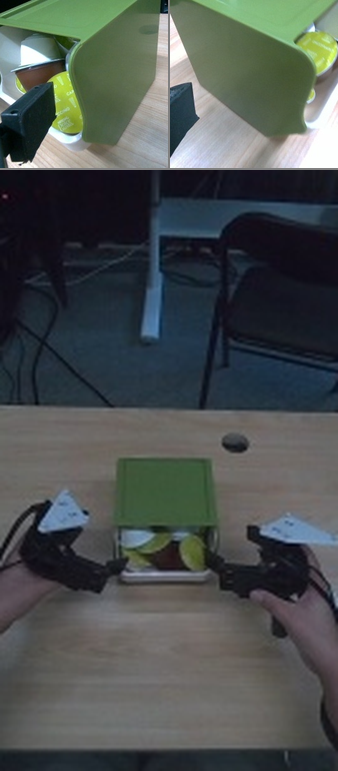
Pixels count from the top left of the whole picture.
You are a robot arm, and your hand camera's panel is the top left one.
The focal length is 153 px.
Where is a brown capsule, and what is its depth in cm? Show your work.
Location: (39, 71)
Opposite edges: (20, 81), (64, 67)
Span in pixels = sqrt((64 - 20)^2 + (81 - 67)^2) = 46 px
Real span ≈ 4.2 cm
Distance from the camera = focal length * real span / span in pixels = 153 * 4.2 / 46 = 14.0 cm
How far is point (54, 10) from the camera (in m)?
0.14
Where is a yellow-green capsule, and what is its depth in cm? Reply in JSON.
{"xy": [66, 105], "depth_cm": 12.5}
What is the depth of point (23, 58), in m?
0.16
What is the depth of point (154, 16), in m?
0.15
